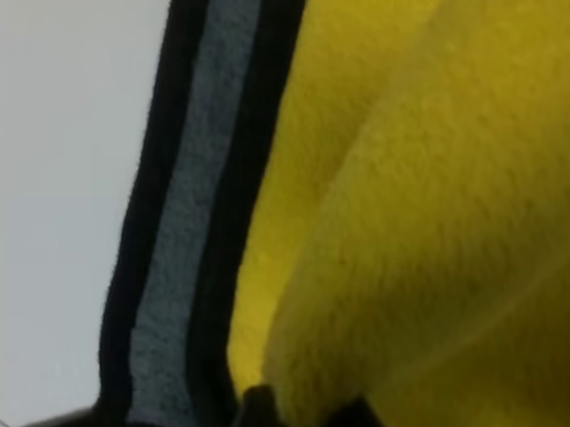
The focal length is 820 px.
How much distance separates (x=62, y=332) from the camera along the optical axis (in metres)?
0.201

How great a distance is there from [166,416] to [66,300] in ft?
0.124

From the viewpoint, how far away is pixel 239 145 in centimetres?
18.2

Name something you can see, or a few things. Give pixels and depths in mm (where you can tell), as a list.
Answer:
- towel [477,190]
- hem strip [191,218]: 189 mm

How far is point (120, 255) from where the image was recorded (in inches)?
7.72

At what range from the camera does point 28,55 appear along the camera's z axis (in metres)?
0.203

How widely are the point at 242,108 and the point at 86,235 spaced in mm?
51

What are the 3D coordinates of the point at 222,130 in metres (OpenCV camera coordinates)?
(-0.014, -0.019, 0.185)

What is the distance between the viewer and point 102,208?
19.6cm

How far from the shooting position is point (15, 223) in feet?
0.669

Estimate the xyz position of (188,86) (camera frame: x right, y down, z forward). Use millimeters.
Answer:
(-22, -29, 188)

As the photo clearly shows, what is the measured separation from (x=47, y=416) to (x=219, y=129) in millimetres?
85

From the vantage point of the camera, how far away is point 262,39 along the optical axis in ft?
0.587

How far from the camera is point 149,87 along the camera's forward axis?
193 mm
